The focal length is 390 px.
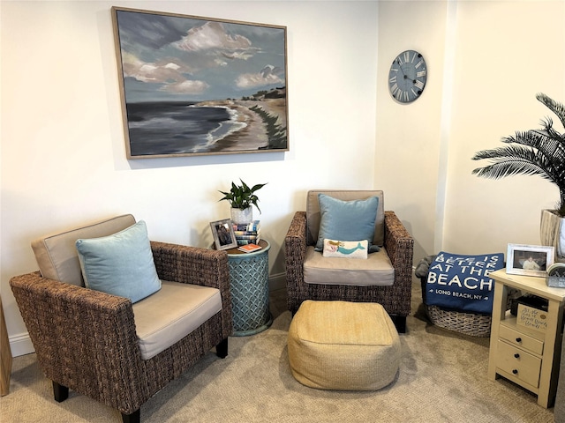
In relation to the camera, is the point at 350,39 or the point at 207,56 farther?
the point at 350,39

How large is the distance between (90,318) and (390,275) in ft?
5.34

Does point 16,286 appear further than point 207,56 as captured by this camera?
No

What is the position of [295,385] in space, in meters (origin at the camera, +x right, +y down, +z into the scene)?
(0.07, 0.90, 2.03)

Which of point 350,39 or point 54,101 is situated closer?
point 54,101

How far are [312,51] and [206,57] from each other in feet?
2.87

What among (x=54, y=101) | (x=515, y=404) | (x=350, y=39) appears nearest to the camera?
(x=515, y=404)

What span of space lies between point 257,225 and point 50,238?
119 centimetres

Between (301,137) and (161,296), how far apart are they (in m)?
1.69

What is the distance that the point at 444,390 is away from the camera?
1.95 meters

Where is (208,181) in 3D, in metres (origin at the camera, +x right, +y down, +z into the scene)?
(-0.53, -0.22, 2.84)

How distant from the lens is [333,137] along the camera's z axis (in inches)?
129

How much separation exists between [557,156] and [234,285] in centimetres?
186

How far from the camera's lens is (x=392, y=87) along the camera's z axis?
127 inches

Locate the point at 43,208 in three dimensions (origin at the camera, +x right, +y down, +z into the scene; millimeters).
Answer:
(-1416, -18, 2330)

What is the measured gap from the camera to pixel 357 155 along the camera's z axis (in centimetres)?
342

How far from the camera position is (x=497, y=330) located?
1.98m

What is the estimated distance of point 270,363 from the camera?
2230 mm

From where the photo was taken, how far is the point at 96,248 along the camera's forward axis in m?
1.88

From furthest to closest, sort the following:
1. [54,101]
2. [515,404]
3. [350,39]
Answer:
[350,39] > [54,101] > [515,404]

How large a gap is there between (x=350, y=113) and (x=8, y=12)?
2392mm

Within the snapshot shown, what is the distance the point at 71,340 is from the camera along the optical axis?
1742 mm

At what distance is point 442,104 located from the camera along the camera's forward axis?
9.48 ft
